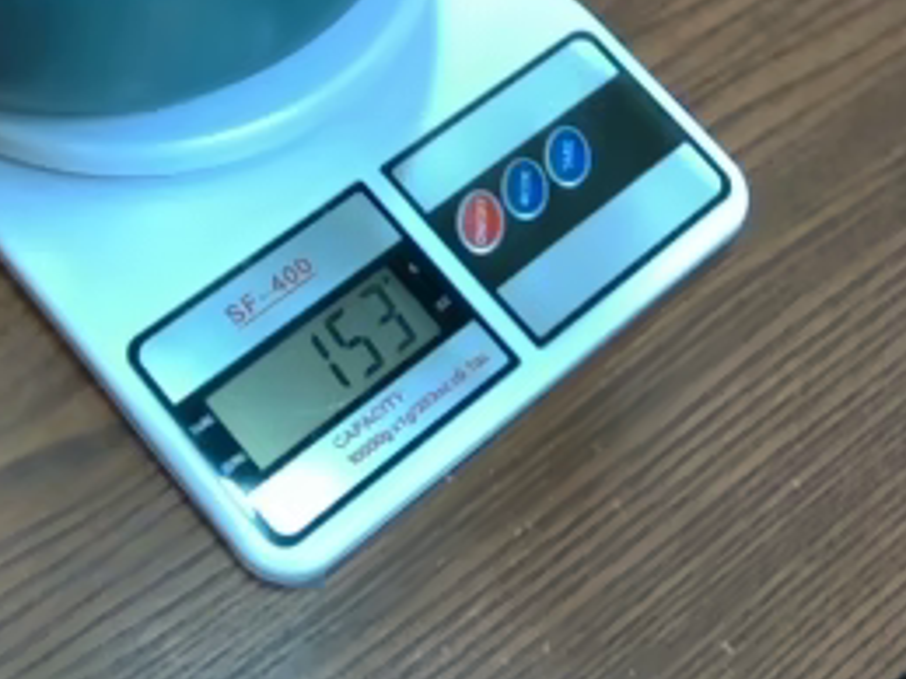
object width the display near <369, 330> (cm) = 2.1
the display near <369, 330> longest dimension (cm) = 5.1
distance from camera to the bowl near <110, 40> (cm) = 19.9
